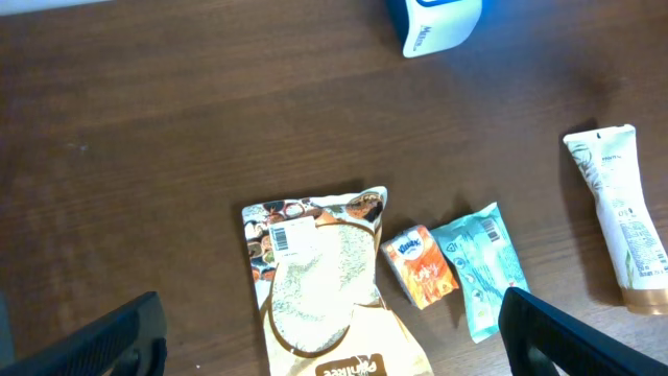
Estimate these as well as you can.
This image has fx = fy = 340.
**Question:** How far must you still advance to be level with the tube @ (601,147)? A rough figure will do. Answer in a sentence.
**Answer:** The along-axis distance from the fingertips to the tube @ (601,147) works out to 31 cm.

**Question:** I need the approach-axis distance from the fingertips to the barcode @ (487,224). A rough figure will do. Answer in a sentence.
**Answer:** Moving straight along its axis, the tool tip reaches the level of the barcode @ (487,224) after 24 cm.

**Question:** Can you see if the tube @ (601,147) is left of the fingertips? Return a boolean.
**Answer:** false

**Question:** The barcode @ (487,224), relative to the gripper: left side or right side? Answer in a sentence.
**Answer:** In the photo, the barcode @ (487,224) is found to the right of the gripper.

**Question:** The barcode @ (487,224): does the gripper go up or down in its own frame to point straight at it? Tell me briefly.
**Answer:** Move the gripper down.

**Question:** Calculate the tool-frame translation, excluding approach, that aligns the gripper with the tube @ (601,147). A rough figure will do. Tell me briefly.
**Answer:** You'd move 32 cm right and 6 cm down.

